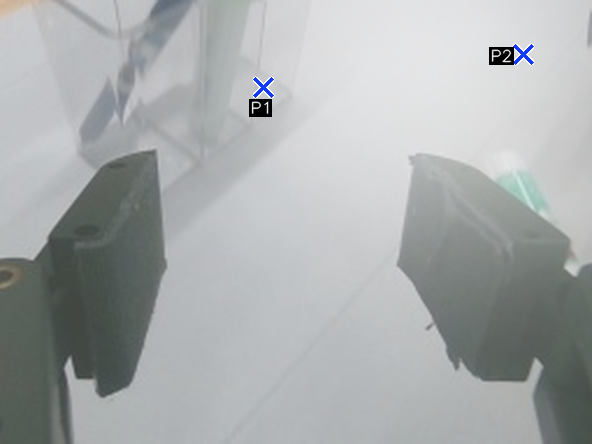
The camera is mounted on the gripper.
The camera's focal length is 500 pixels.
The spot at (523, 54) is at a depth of 38 centimetres.
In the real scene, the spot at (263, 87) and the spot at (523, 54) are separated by 21 centimetres, point to point.
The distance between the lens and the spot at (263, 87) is 28 centimetres.
